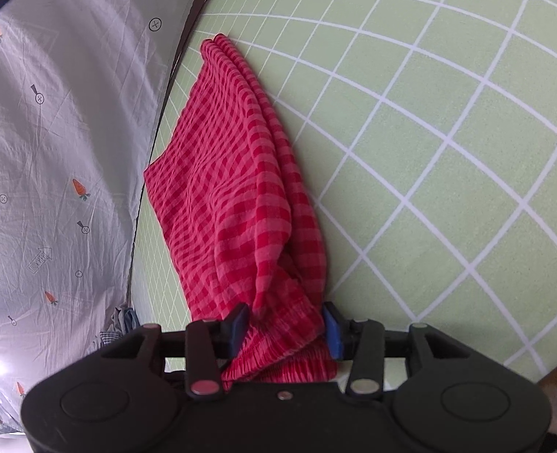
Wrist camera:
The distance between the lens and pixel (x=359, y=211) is 144 millimetres.
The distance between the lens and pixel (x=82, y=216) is 623 millimetres.
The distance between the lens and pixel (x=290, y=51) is 193 millimetres.
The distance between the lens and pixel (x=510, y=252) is 80 millimetres.
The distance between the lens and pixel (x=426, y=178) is 113 millimetres.
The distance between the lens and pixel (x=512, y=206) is 80 millimetres.
